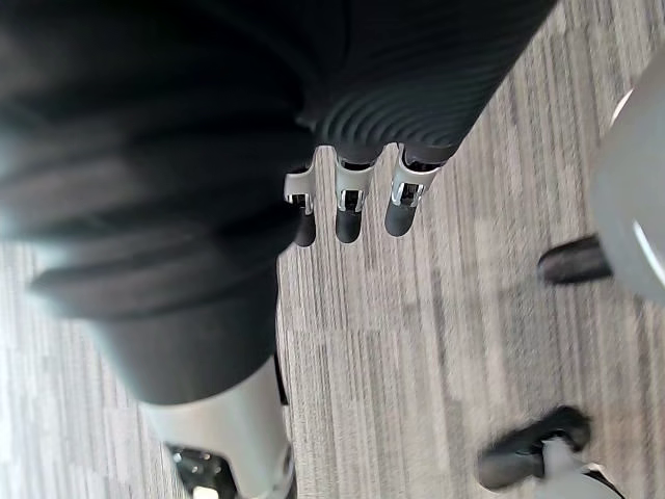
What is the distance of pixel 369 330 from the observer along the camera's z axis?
620mm

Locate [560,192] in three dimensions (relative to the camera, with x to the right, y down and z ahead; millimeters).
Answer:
(364, -108, 487)

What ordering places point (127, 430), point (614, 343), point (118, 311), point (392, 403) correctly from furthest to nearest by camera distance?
1. point (127, 430)
2. point (392, 403)
3. point (614, 343)
4. point (118, 311)

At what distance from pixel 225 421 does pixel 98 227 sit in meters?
0.042

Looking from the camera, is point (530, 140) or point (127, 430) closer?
point (530, 140)

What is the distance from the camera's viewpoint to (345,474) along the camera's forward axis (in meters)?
0.656

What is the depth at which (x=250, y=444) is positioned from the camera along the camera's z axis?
6.5 cm

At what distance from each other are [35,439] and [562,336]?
70.80 inches

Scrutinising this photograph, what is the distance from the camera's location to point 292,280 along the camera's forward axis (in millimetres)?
687

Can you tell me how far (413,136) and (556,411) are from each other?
589 millimetres

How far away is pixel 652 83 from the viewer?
0.112m

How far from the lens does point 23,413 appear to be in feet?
4.164

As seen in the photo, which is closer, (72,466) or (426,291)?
(426,291)

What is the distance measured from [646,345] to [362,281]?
0.435m

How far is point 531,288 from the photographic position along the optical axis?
506 mm

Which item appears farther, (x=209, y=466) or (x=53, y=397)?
(x=53, y=397)

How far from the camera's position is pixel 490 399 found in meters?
0.537

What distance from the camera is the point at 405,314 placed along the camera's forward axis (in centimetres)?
59.0

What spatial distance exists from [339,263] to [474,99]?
560 mm

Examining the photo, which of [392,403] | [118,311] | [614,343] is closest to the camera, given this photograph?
[118,311]

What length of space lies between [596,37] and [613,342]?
1.504 feet

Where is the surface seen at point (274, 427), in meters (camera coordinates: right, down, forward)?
(-0.011, 0.037, 0.070)

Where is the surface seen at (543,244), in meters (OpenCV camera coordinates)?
(0.345, -0.028, 0.498)
